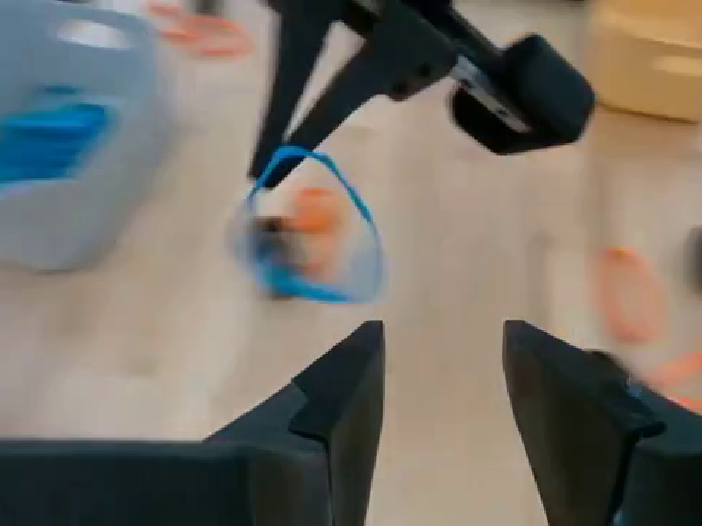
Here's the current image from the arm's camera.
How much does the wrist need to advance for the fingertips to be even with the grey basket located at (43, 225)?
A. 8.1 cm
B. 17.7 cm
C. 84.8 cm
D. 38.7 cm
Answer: B. 17.7 cm
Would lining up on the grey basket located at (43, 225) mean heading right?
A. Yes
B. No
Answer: B. No
